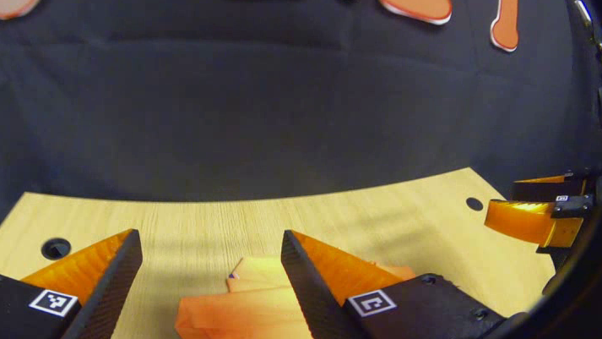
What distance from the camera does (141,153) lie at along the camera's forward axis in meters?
0.346

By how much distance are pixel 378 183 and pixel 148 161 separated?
17.64 inches

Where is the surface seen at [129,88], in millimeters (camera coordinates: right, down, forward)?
(-209, -112, 270)

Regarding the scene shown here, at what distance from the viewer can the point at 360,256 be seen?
408mm

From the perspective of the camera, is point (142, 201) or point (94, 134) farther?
point (142, 201)

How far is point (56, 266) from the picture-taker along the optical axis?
0.073 meters

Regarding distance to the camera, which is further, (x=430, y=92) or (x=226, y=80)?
(x=430, y=92)

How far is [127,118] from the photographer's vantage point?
0.978 feet

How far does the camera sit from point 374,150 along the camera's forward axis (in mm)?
481

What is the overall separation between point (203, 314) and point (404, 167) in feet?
1.551

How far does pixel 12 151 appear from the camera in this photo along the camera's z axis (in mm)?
269

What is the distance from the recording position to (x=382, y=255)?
1.350 feet

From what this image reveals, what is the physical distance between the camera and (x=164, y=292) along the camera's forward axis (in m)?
0.291

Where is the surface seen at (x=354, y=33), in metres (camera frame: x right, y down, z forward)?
(0.084, -0.196, 0.317)

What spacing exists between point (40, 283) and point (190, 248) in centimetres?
32.6

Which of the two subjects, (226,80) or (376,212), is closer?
(226,80)

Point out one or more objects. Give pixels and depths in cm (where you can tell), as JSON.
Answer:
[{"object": "orange shirt", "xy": [255, 338]}, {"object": "wooden table", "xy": [196, 228], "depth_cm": 40.3}]

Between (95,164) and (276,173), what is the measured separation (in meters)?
0.301
